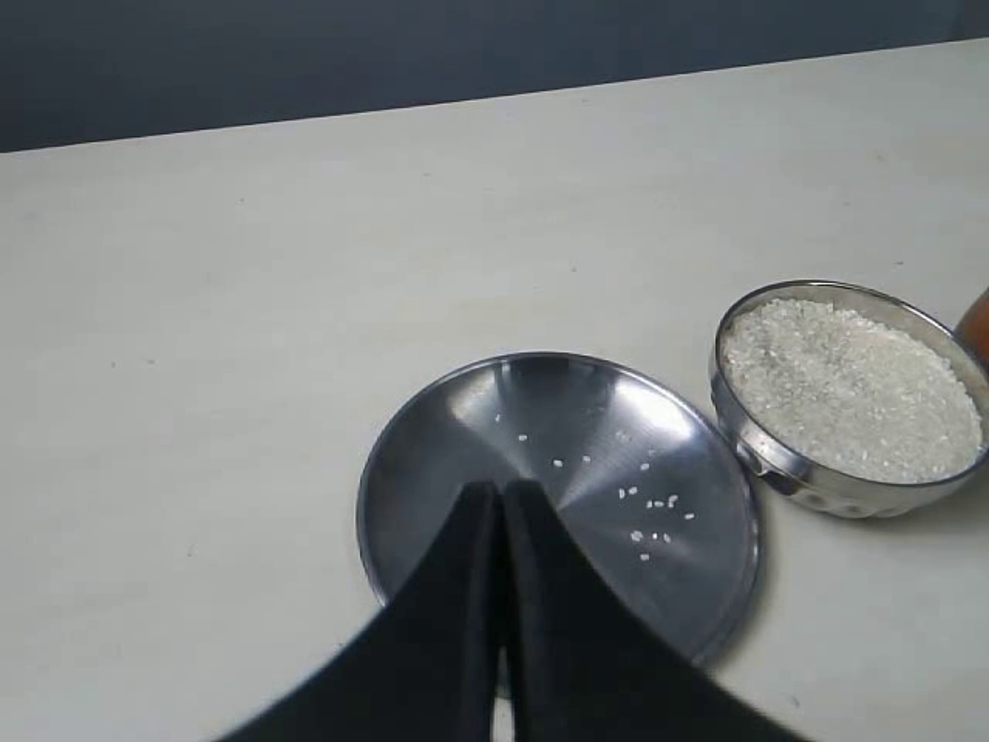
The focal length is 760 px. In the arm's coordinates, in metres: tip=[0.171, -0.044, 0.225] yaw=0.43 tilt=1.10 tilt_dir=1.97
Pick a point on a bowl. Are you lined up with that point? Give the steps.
Bowl: pixel (842, 487)
Going straight down, the gripper lands: below the picture
Offset right in the picture ≈ 0.175 m
Offset up in the picture ≈ 0.132 m
Picture right, in the arm's axes = (cos(yaw), sin(yaw)) = (cos(0.43), sin(0.43)) = (0.909, 0.417)
Picture up, in the arm's axes = (-sin(yaw), cos(yaw)) = (-0.417, 0.909)
Move = offset right × picture right + offset up × picture up = 0.175 × (0.909, 0.417) + 0.132 × (-0.417, 0.909) = (0.104, 0.193) m
Goal = tip + move = (0.171, -0.044) + (0.104, 0.193) = (0.275, 0.149) m
Length of the move = √(0.104² + 0.193²) = 0.219 m
Lined up (within 0.02 m)? 0.219 ≥ 0.02, so no
